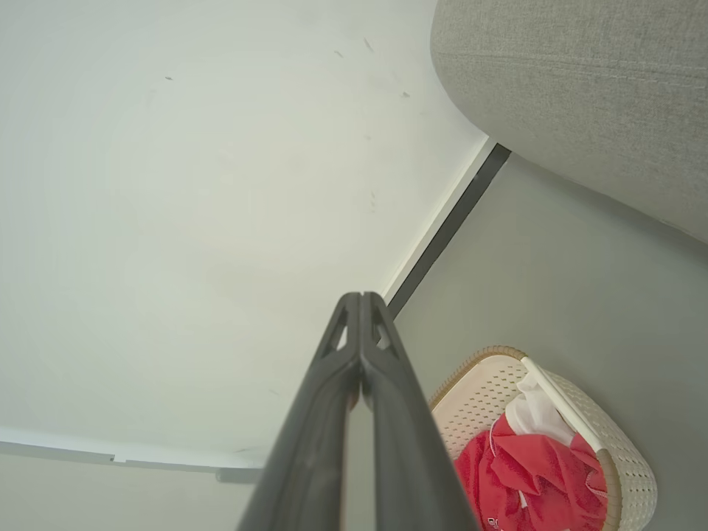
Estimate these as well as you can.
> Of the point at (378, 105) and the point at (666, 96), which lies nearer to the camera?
The point at (666, 96)
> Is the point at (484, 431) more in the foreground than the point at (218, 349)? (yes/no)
Yes
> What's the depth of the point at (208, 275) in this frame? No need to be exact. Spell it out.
Seventy-two centimetres
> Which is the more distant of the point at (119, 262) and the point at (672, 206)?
The point at (119, 262)
